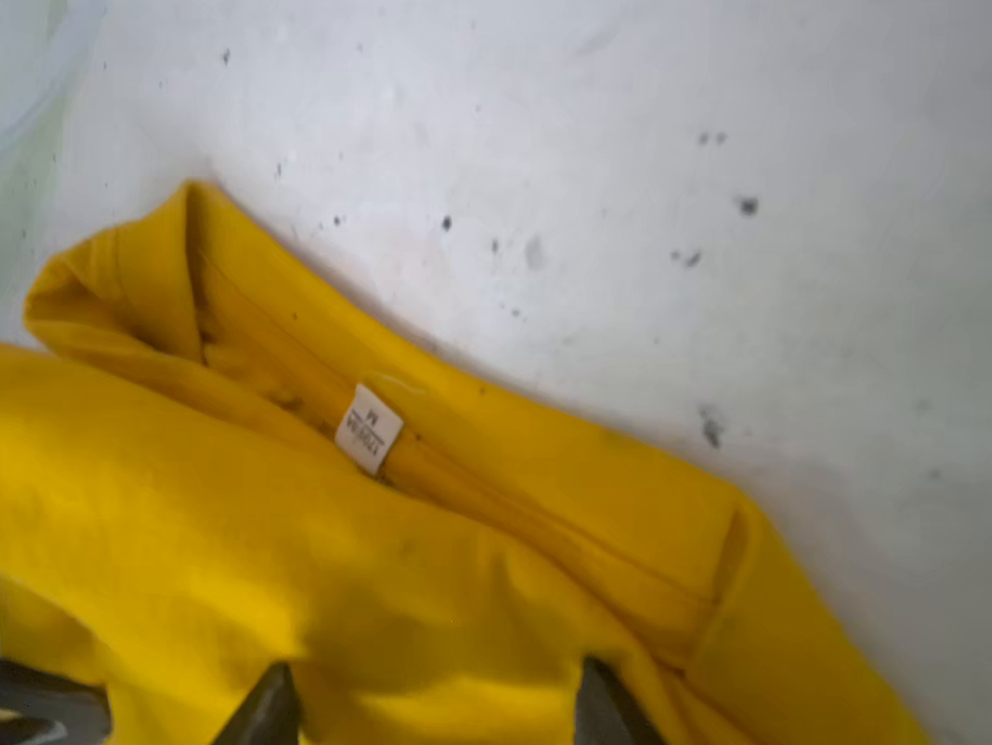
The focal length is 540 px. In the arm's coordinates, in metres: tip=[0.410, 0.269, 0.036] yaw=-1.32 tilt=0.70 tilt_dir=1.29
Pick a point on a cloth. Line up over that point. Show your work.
Cloth: at (535, 545)
Going straight down, the gripper lands at: (431, 690)
Gap right in the image: about 0.011 m
Gap up in the image: about 0.022 m
Image right, in the arm's axes = (cos(yaw), sin(yaw)) = (cos(-1.32), sin(-1.32)) = (0.248, -0.969)
Image up, in the arm's axes = (-sin(yaw), cos(yaw)) = (0.969, 0.248)
Move = gap right * image right + gap up * image up = 0.011 * (0.248, -0.969) + 0.022 * (0.969, 0.248) = (0.024, -0.005) m
Goal = tip + move = (0.410, 0.269) + (0.024, -0.005) = (0.434, 0.264) m
Distance to move = sqrt(0.024^2 + (-0.005)^2) = 0.025 m
Lined up to begin with (within 0.02 m)? 0.025 >= 0.02, so no
